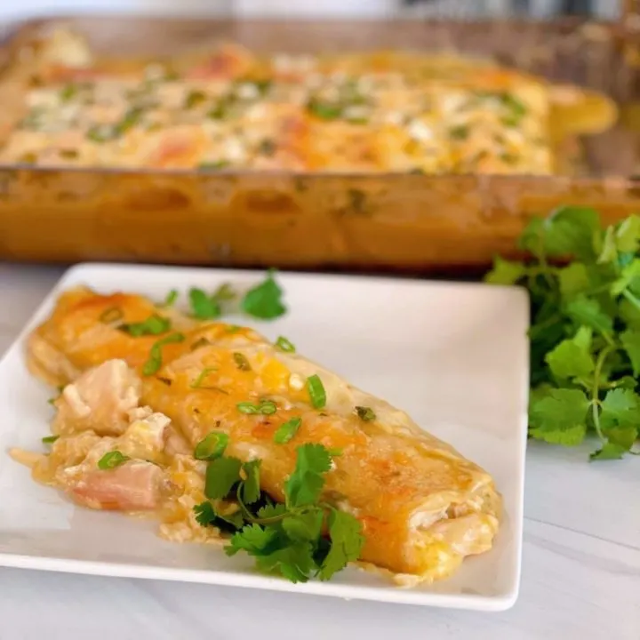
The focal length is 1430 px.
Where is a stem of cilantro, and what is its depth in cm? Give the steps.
Location: (597, 389)
Edge pixels: (600, 439), (605, 336)
Span in the image = sqrt((605 - 600)^2 + (439 - 336)^2) = 103 px
Actual span: about 3.8 cm
Depth = focal length * actual span / span in the image = 1430 * 3.8 / 103 = 52.8 cm
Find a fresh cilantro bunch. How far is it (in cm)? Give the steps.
Location: (287, 524)
Edge pixels: (207, 479), (358, 556)
Span in the image = sqrt((358 - 207)^2 + (556 - 479)^2) = 169 px
Actual span: about 5.6 cm
Depth = focal length * actual span / span in the image = 1430 * 5.6 / 169 = 47.4 cm
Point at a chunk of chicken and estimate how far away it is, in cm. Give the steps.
Location: (120, 487)
Edge pixels: (69, 492), (161, 483)
Span in the image = sqrt((161 - 69)^2 + (492 - 483)^2) = 92 px
Actual span: about 3.2 cm
Depth = focal length * actual span / span in the image = 1430 * 3.2 / 92 = 49.7 cm
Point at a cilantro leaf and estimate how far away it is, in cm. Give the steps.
Location: (342, 543)
Edge pixels: (328, 579), (350, 514)
Span in the image = sqrt((350 - 328)^2 + (579 - 514)^2) = 69 px
Actual span: about 2.2 cm
Depth = focal length * actual span / span in the image = 1430 * 2.2 / 69 = 45.6 cm
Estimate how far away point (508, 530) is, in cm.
47.9
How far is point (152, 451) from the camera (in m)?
0.520
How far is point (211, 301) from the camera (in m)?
0.619
